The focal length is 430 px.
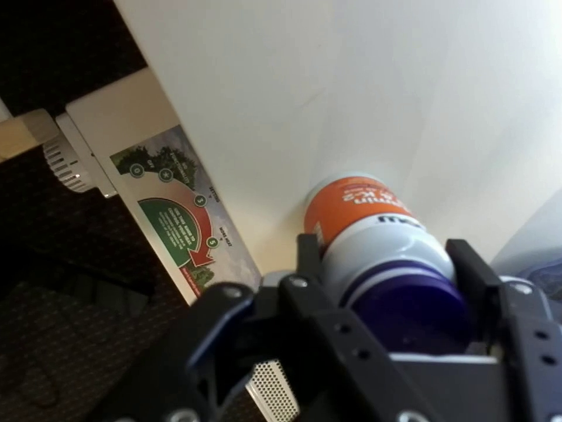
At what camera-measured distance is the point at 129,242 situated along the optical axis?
1.045 m

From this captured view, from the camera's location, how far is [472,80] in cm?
19.8

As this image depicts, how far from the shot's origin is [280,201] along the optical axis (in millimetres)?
213

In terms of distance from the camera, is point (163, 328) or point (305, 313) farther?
point (163, 328)

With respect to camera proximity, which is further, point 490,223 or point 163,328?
point 163,328

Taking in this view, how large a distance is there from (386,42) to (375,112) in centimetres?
3.1

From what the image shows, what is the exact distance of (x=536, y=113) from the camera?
0.675 ft

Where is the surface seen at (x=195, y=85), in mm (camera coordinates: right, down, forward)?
(-37, -55, 191)

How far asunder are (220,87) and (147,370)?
0.135m

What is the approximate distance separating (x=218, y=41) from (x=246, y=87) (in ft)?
0.072

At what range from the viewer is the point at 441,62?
19.4 centimetres

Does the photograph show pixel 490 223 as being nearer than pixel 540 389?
No

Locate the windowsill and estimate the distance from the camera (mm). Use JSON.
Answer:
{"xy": [261, 76], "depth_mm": 192}

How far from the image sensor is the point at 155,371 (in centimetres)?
8.9

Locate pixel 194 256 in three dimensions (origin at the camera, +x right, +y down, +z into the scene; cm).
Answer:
(-8.0, 4.2, 40.6)

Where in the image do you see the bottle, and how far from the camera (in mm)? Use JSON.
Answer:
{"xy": [361, 202], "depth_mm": 175}

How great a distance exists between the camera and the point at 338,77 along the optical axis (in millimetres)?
194

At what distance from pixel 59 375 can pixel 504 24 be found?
130.6 cm

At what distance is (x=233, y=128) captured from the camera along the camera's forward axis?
0.199 meters
